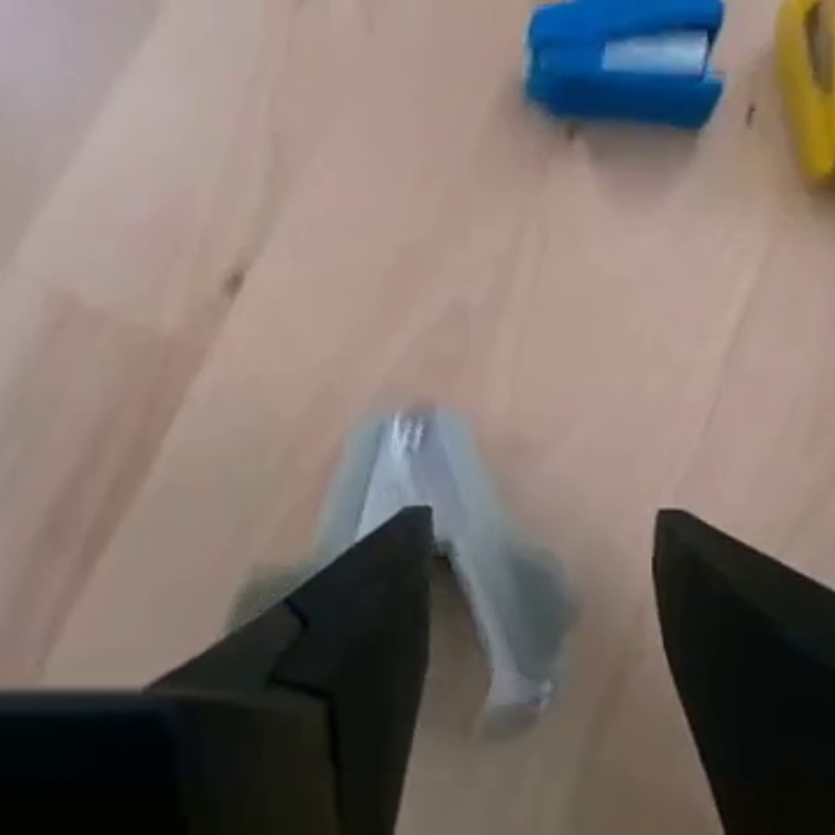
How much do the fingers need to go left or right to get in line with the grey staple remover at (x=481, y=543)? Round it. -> It comes to 0.01 meters to the left.
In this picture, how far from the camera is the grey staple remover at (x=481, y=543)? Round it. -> The camera is 0.13 meters from the grey staple remover at (x=481, y=543).
